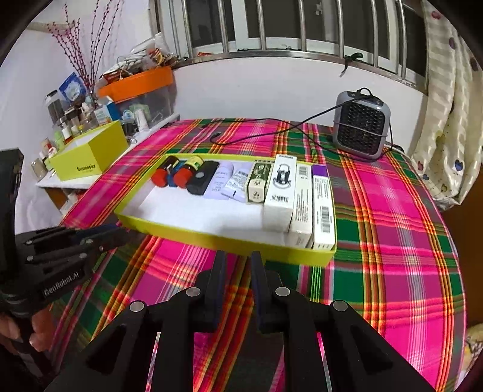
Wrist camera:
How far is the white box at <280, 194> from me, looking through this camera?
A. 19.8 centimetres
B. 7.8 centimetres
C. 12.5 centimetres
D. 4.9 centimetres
A. 19.8 centimetres
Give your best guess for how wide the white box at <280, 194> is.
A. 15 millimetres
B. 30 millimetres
B. 30 millimetres
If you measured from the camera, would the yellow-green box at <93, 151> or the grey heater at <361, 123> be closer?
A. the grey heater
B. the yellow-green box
A. the grey heater
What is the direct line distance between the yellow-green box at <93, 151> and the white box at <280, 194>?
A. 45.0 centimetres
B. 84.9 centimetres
A. 45.0 centimetres
